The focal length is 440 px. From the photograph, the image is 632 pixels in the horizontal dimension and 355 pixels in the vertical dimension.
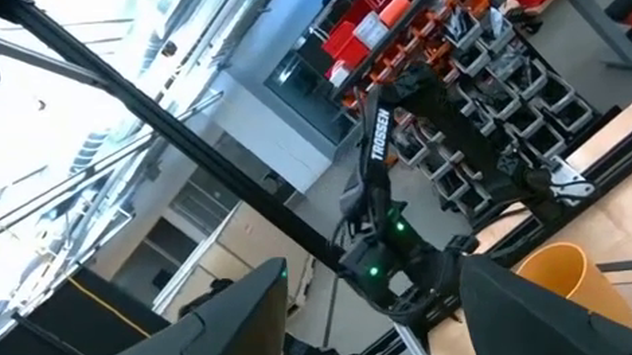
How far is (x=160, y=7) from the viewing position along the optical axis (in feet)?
13.54

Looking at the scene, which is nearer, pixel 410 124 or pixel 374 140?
pixel 374 140

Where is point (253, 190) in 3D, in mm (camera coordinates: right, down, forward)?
(-120, 26, 850)

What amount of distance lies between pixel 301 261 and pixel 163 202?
5.746ft

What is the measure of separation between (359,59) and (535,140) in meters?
1.03

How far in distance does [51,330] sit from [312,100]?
373.9 cm

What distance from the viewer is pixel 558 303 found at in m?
0.07

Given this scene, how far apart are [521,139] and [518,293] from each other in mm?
2441

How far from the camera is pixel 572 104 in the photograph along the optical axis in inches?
86.61

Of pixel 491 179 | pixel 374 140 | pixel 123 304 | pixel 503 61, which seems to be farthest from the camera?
pixel 123 304

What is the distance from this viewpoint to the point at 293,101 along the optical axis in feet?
17.44

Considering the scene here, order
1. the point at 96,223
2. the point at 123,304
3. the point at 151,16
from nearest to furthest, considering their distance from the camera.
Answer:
1. the point at 123,304
2. the point at 151,16
3. the point at 96,223

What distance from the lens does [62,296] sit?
2.41 meters

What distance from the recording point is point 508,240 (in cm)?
88.3

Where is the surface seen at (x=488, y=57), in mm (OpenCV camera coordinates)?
(861, -596, 2161)

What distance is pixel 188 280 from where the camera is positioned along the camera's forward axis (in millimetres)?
3571

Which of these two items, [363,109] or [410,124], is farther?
[410,124]

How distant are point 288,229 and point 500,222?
48.5 centimetres

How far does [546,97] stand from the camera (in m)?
2.22

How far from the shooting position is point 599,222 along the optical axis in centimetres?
73.3

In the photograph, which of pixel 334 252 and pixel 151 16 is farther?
pixel 151 16

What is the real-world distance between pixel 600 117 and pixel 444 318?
180.2cm

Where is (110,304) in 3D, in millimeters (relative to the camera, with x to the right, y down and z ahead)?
(-1177, 733, 2495)
